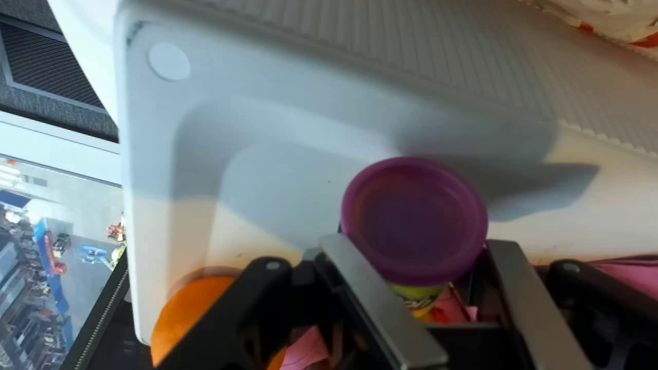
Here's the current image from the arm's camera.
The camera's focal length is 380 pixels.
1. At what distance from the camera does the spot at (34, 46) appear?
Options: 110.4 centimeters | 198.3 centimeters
110.4 centimeters
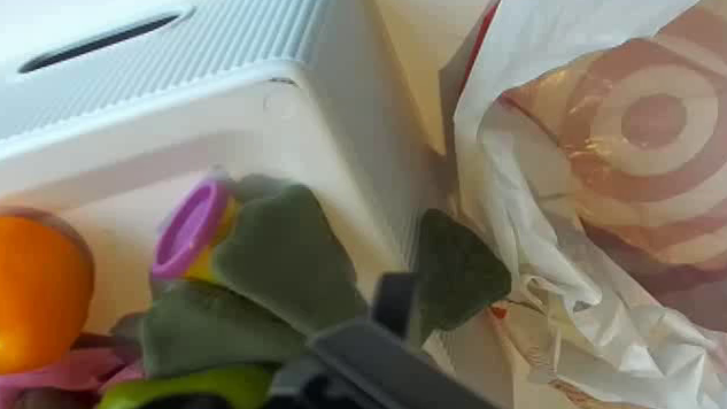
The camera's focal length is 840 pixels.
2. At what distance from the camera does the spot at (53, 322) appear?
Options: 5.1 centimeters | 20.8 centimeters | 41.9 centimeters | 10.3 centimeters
41.9 centimeters
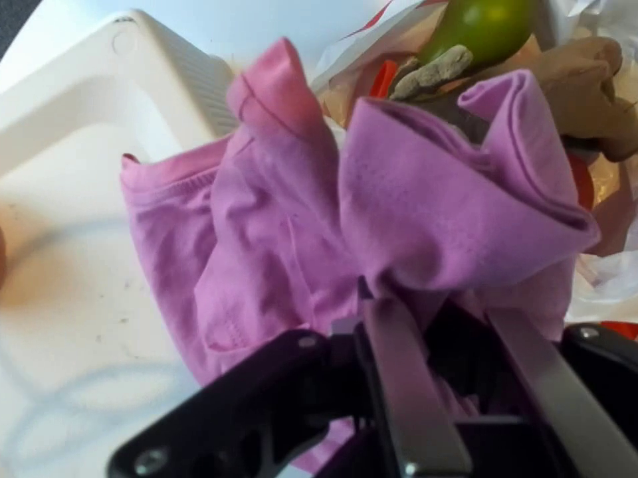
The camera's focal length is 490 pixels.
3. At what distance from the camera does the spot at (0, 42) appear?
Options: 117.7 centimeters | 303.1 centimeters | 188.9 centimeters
117.7 centimeters
